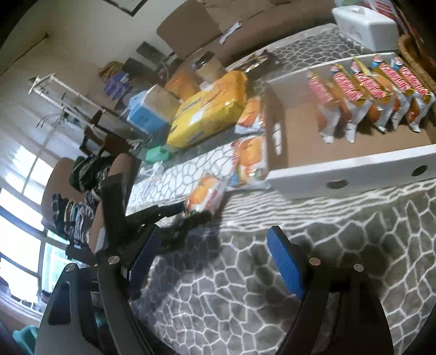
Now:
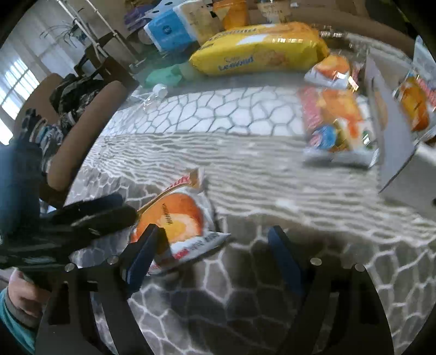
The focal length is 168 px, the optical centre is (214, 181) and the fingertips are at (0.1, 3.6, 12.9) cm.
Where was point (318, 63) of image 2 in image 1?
[241, 115]
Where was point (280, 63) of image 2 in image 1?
[219, 126]
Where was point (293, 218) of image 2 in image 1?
[235, 229]
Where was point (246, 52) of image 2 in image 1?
[196, 129]
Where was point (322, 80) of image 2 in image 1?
[244, 129]
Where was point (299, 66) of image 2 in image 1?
[232, 121]
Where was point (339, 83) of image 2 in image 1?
[254, 127]
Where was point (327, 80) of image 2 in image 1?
[247, 129]
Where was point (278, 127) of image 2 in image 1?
[225, 178]
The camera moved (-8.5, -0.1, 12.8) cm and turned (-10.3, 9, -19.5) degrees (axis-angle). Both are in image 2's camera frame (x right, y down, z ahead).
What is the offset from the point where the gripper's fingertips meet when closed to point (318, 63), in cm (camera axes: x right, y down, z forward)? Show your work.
Same point in image 1: (241, 115)
Lens distortion: too large to triangulate
Depth: about 14.6 cm
Right of the camera: about 13.5 cm
Down from the camera: about -15.3 cm
From the fingertips = (right, down, depth) - fingertips = (13.5, -15.3, 14.6) - (0.1, 3.6, 12.9) = (13.4, -18.9, 1.7) cm
Would the fingertips close on that exact spot? no
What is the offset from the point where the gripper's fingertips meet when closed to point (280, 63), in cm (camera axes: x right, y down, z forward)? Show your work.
Same point in image 1: (219, 126)
Lens distortion: too large to triangulate
Depth: about 18.5 cm
Right of the camera: about 9.5 cm
Down from the camera: about -17.1 cm
From the fingertips = (right, down, depth) - fingertips = (9.5, -17.1, 18.5) - (0.1, 3.6, 12.9) = (9.4, -20.7, 5.6) cm
Would the fingertips close on that exact spot? no
